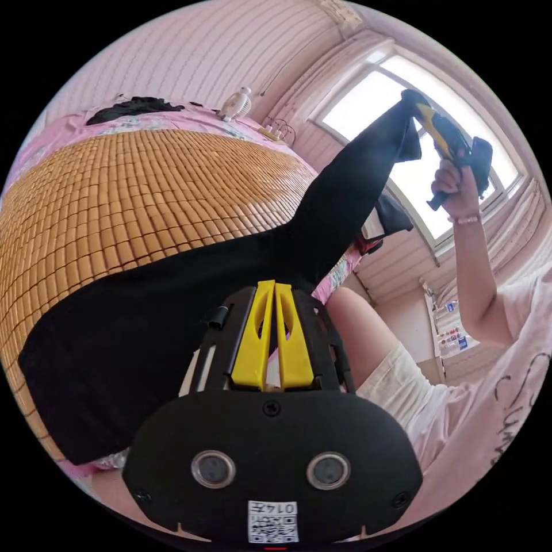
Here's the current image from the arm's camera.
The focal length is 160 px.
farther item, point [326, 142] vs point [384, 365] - point [326, 142]
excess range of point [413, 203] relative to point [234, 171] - 87.2cm
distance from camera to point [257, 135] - 105.6cm
